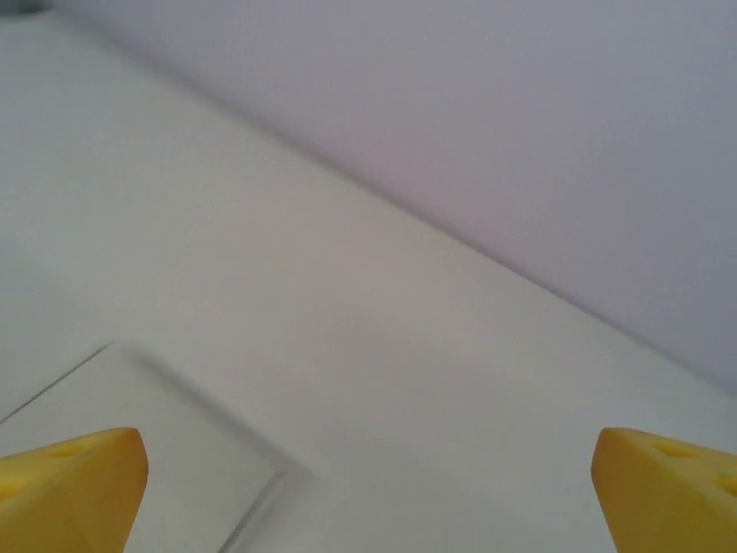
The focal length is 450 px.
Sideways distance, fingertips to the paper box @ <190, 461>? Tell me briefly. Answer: Something like 12.4 centimetres left.
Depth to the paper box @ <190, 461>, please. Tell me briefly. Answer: Estimated at 30.5 centimetres.
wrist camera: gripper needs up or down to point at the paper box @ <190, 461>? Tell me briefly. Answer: Looks like down.
